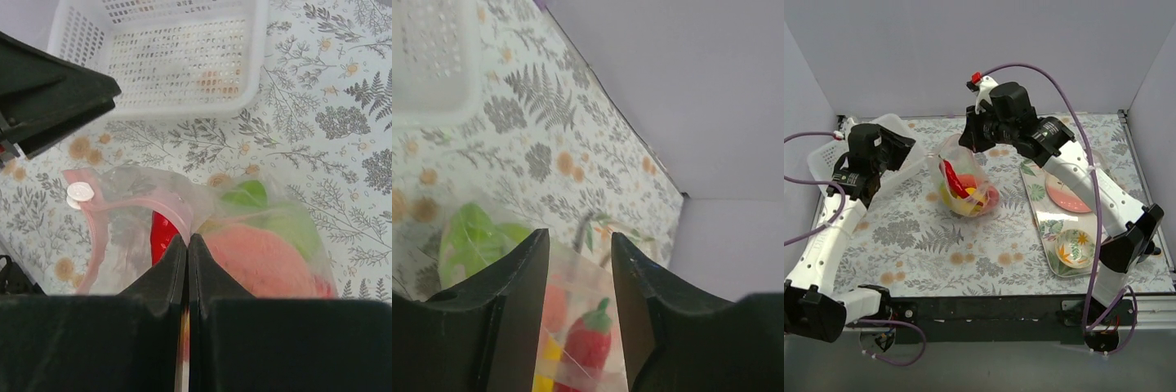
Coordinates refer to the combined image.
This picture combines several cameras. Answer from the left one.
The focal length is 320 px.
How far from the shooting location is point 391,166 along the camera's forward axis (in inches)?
17.03

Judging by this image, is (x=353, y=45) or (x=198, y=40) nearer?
(x=353, y=45)

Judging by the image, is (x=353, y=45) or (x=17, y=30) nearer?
(x=353, y=45)

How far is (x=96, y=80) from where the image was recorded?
213mm

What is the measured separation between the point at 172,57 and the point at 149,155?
18.4 cm

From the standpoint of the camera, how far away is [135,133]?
56.4 cm

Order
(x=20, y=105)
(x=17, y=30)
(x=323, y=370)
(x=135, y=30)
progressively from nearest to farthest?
(x=323, y=370)
(x=20, y=105)
(x=17, y=30)
(x=135, y=30)

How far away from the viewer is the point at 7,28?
0.531 m

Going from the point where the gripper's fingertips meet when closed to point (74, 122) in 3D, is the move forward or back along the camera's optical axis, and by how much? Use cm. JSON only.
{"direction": "forward", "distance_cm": 9.0}

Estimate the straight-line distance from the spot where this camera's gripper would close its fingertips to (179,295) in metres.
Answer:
0.069

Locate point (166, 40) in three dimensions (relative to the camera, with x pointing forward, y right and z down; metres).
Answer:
(0.583, -0.054, -0.281)

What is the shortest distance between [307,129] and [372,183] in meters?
0.117

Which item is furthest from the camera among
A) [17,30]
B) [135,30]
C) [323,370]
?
[135,30]

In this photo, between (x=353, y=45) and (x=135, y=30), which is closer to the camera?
(x=353, y=45)

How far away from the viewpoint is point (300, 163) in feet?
1.538

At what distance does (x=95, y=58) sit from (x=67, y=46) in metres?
0.065

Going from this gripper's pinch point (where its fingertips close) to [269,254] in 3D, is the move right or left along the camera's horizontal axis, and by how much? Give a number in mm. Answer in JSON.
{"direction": "right", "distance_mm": 71}

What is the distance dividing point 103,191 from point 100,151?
393 millimetres

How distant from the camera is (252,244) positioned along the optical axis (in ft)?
0.978

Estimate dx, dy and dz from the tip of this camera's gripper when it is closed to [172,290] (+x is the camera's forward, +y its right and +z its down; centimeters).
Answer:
(-6.7, -0.2, 0.3)

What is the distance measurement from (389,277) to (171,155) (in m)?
0.356

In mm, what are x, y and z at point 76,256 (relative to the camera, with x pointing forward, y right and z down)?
(547, -206, 103)

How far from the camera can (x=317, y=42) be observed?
501mm

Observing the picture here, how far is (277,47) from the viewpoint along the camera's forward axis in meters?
0.518

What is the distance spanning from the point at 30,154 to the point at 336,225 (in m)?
0.381

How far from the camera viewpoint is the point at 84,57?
57.4 cm

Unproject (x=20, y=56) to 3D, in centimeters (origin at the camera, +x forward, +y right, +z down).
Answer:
(19.4, -10.7, -8.5)
